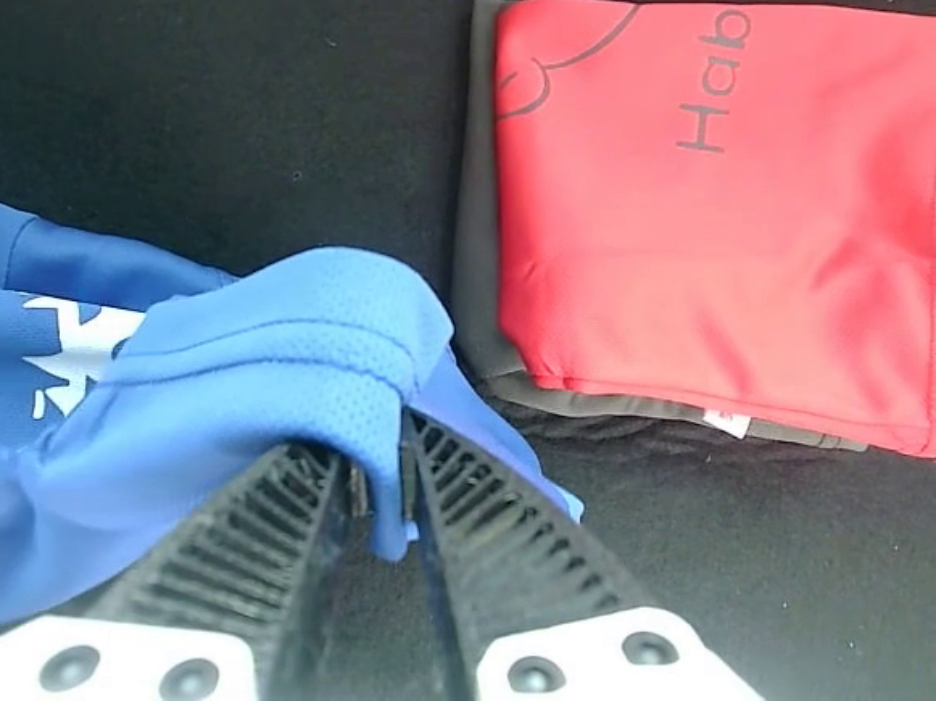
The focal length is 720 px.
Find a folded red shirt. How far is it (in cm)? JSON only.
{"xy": [712, 203], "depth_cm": 23.5}
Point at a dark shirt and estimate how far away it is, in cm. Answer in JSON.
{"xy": [477, 297], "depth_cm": 24.8}
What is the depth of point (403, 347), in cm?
13.3
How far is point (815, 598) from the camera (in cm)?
27.5
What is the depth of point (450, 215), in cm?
27.0
